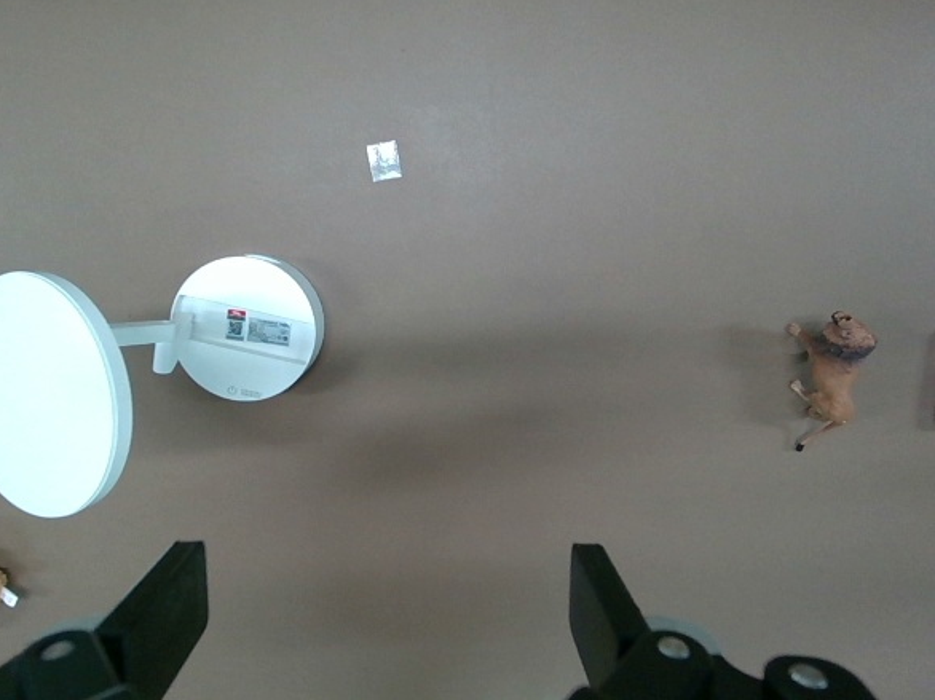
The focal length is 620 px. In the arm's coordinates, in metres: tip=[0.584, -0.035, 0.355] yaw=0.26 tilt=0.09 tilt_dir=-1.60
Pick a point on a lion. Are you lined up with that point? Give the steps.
Lion: at (836, 353)
Where the gripper would land: (428, 323)
Offset right in the picture ≈ 0.309 m
Offset up in the picture ≈ -0.017 m
Picture right, in the arm's axes = (cos(yaw), sin(yaw)) = (cos(0.26), sin(0.26)) = (0.966, 0.257)
Picture up, in the arm's axes = (-sin(yaw), cos(yaw)) = (-0.257, 0.966)
Move = offset right × picture right + offset up × picture up = 0.309 × (0.966, 0.257) + (-0.017) × (-0.257, 0.966) = (0.303, 0.063) m
Goal = tip + move = (0.584, -0.035) + (0.303, 0.063) = (0.887, 0.028) m
Distance to move = √(0.303² + 0.063²) = 0.309 m
Lined up (within 0.02 m)? 0.309 ≥ 0.02, so no
